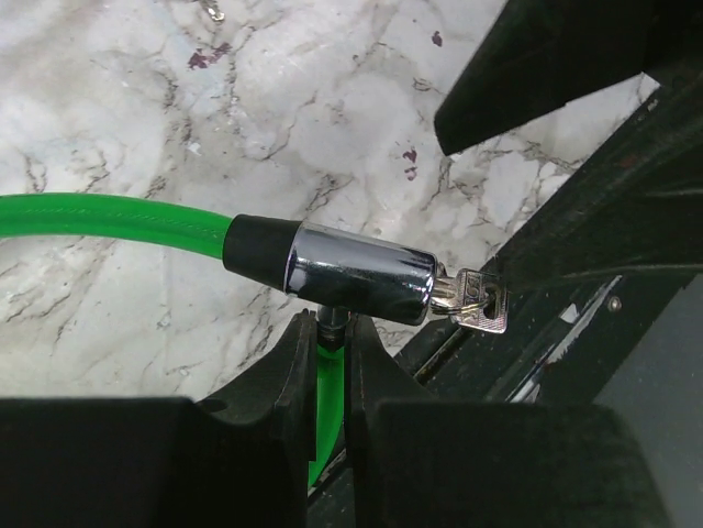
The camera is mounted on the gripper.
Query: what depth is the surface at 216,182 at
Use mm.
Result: 239 mm
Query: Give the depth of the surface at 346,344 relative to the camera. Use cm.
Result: 11.9 cm
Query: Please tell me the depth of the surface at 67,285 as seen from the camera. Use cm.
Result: 21.7 cm
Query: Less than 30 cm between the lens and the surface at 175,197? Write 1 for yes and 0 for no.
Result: 1
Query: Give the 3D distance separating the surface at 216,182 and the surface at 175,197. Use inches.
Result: 0.9 in
